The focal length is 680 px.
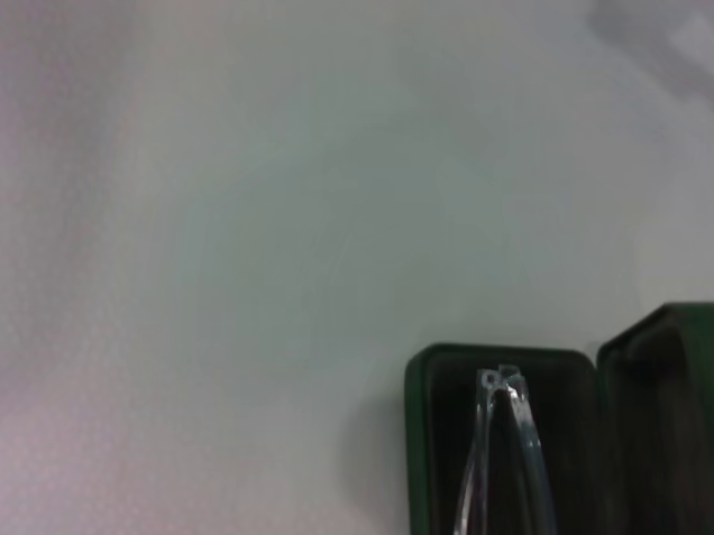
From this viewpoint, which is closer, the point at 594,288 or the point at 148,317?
the point at 148,317

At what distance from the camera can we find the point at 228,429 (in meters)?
0.202

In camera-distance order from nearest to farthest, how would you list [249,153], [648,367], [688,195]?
[648,367]
[249,153]
[688,195]

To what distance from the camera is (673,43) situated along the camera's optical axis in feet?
1.056

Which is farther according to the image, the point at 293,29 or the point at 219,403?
the point at 293,29

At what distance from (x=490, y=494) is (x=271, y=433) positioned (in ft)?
0.225

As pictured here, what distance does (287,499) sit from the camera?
201 millimetres

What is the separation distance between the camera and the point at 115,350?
19.9 cm

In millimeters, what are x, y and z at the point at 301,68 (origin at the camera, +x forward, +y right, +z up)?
(253, -20, 73)

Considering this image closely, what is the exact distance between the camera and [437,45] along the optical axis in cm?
27.7

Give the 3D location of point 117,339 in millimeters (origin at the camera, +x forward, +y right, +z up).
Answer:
(200, -70, -21)

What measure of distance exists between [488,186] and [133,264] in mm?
134

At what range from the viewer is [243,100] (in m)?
0.240

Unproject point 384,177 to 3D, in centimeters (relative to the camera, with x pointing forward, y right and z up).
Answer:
(24.9, 1.0, 3.3)

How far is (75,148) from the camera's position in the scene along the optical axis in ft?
0.706

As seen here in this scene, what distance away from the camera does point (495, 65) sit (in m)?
0.283

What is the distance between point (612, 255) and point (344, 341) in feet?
0.392

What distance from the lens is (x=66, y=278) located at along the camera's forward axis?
20.1 cm

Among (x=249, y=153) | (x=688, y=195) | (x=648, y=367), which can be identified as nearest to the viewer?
(x=648, y=367)

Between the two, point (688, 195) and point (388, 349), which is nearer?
point (388, 349)

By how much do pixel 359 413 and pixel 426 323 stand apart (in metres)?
0.040

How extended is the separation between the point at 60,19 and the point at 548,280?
0.635 feet

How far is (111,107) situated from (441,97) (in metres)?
0.123
